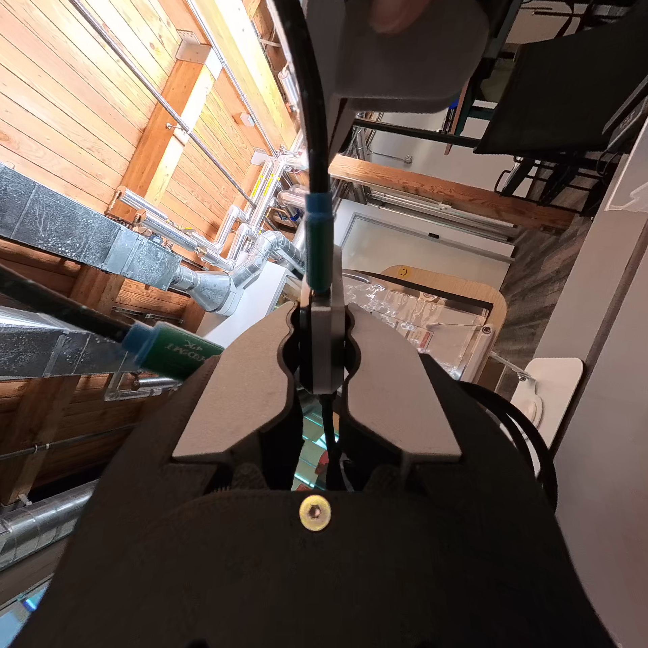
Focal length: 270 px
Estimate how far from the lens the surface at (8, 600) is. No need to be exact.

7 ft

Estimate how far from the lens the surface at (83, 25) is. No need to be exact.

6 ft

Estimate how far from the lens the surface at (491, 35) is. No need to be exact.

6 ft

